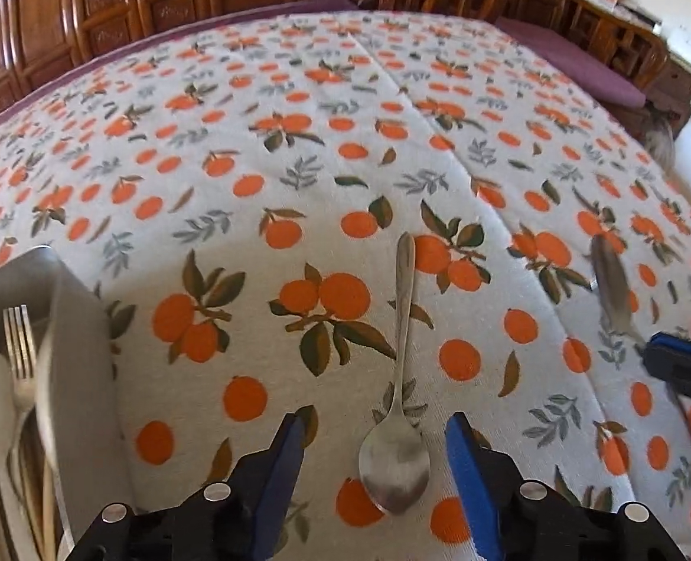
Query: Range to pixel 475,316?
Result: Around 7 inches.
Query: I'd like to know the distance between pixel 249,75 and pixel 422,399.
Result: Around 14 inches.
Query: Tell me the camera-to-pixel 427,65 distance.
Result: Around 14 inches.
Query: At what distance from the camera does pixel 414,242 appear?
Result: Around 8 inches.
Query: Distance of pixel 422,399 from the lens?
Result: Around 6 inches.
